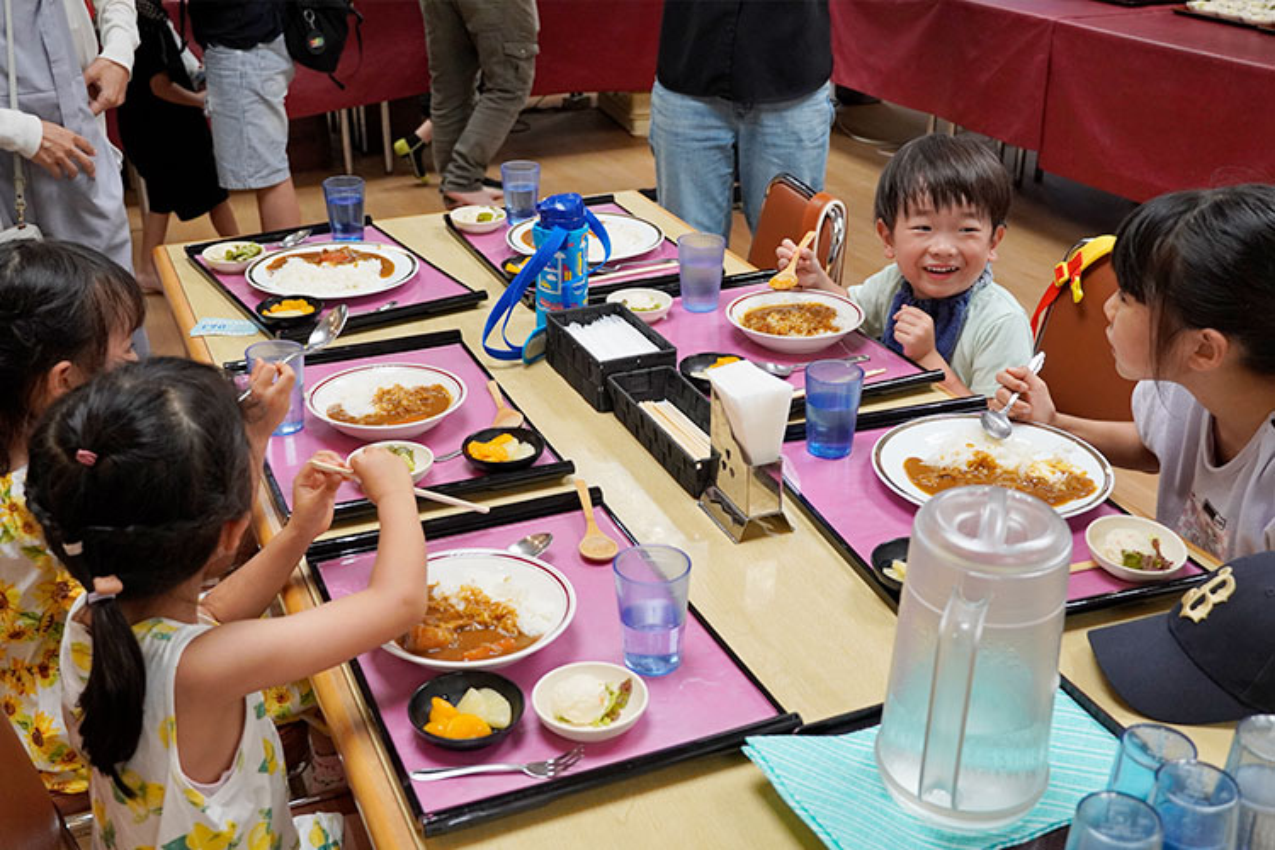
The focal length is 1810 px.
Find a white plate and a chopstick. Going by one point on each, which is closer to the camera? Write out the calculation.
White plate: pixel (973, 432), depth ≈ 194.4 cm
Chopstick: pixel (417, 490), depth ≈ 175.2 cm
Compare the depths: 175.2 < 194.4
Closer: chopstick
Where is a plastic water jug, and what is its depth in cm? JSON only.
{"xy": [974, 657], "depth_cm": 129.3}
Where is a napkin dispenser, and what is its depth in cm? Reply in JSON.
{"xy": [747, 451], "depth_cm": 172.7}
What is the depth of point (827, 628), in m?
1.635
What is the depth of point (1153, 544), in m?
1.703
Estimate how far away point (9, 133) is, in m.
2.559
